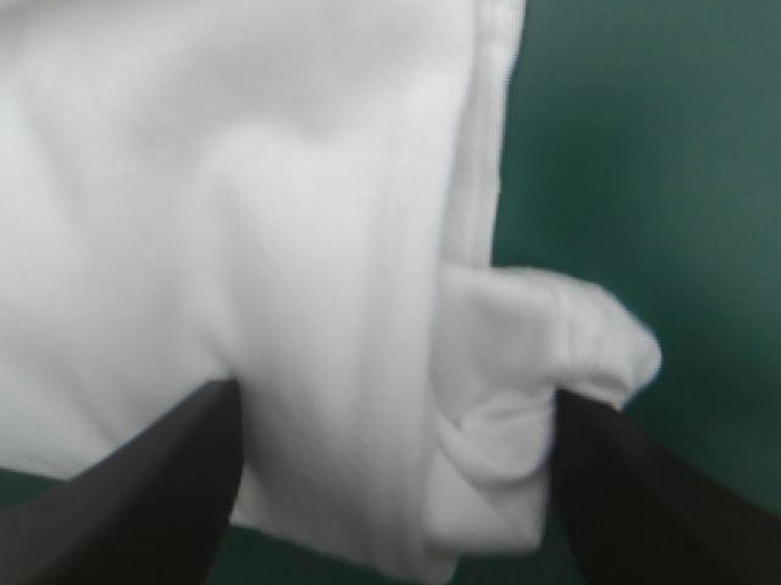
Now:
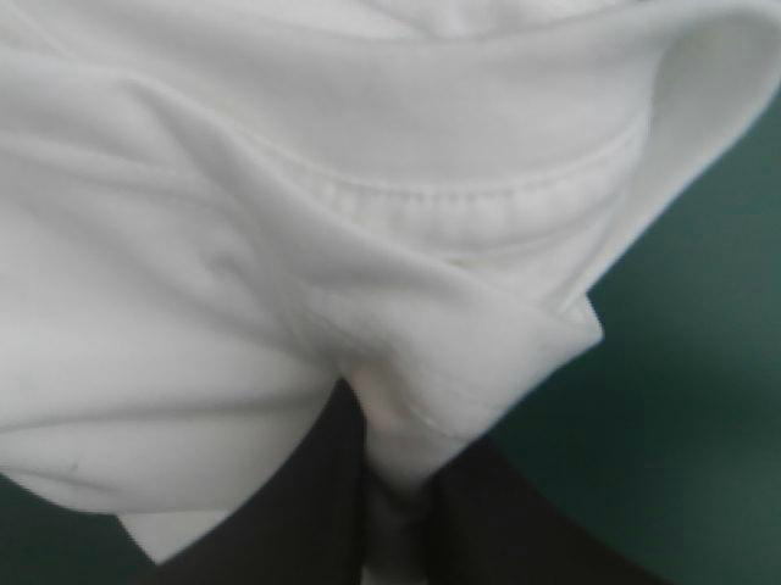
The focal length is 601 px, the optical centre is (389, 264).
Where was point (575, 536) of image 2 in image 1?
on the gripper
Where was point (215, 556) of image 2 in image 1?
on the gripper
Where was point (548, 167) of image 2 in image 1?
out of view
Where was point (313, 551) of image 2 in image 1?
on the gripper
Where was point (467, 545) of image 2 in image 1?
on the gripper
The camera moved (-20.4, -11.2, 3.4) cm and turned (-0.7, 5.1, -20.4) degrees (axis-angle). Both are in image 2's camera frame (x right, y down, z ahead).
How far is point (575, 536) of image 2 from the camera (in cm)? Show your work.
Same point in image 1: it moves with the camera, so can't triangulate
Depth by eye ≈ 7.0 cm
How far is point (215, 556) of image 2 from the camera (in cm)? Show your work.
Same point in image 1: it moves with the camera, so can't triangulate
Depth by eye ≈ 6.3 cm
